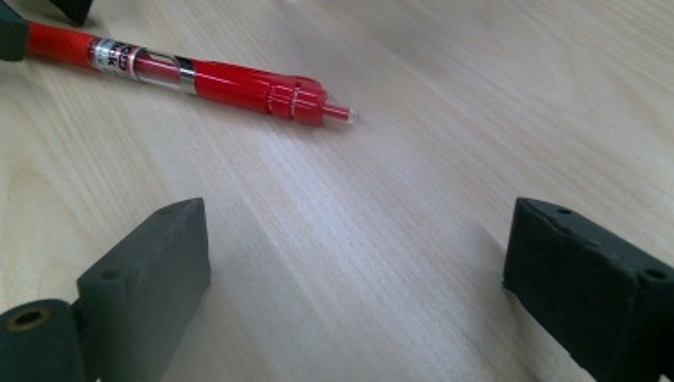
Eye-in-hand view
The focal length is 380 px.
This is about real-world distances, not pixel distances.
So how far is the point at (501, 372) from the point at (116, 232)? The point at (501, 372) and the point at (116, 232) are 10.7 cm apart.
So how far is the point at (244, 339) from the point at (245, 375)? The point at (244, 339) and the point at (245, 375) are 0.8 cm apart.
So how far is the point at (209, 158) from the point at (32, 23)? The point at (209, 158) and the point at (32, 23) are 8.7 cm apart.
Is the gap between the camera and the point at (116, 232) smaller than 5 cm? nope
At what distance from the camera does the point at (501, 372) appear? The z-distance from the camera to the point at (501, 372) is 9.0 cm.
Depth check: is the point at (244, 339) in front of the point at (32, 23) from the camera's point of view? yep
